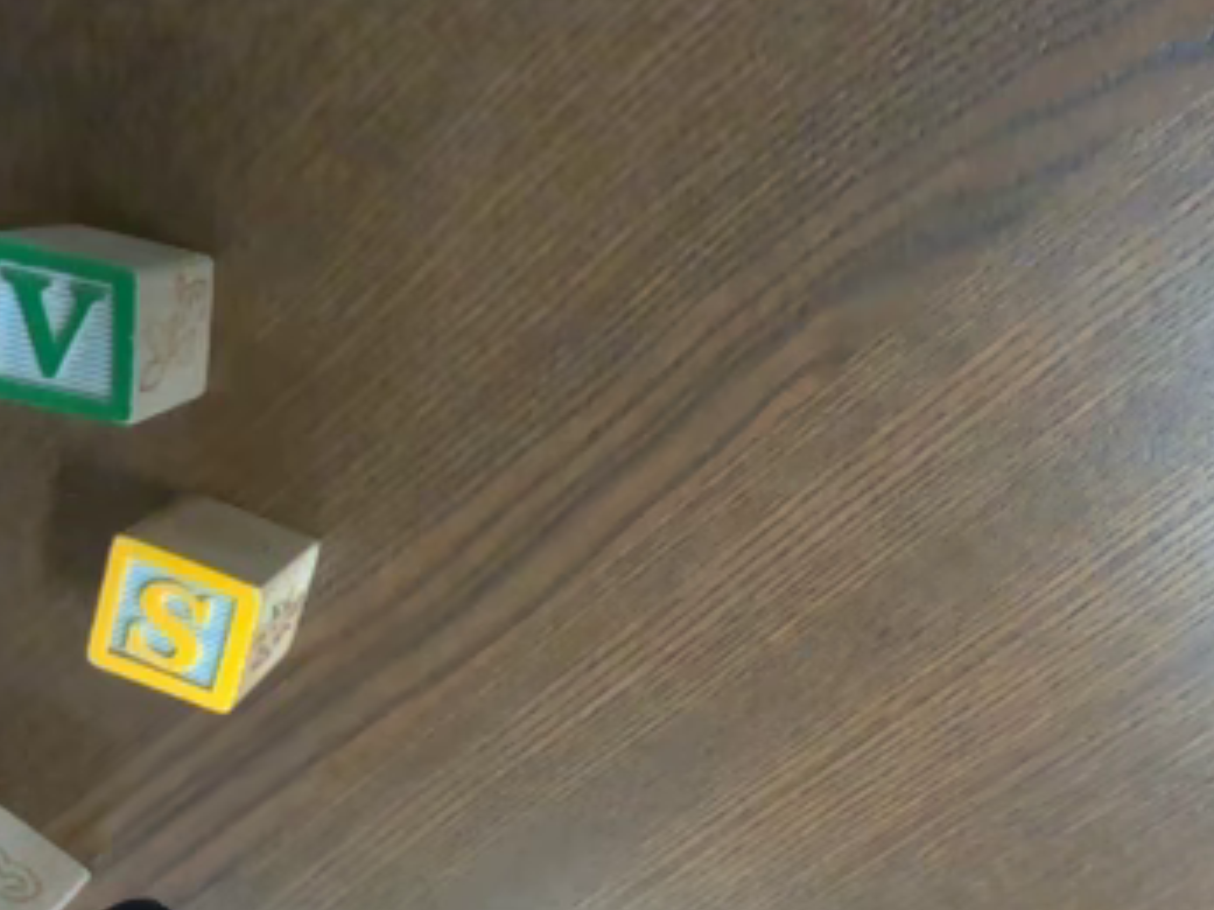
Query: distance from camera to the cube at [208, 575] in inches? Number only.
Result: 8.7
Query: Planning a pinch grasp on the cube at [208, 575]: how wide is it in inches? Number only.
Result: 1.5
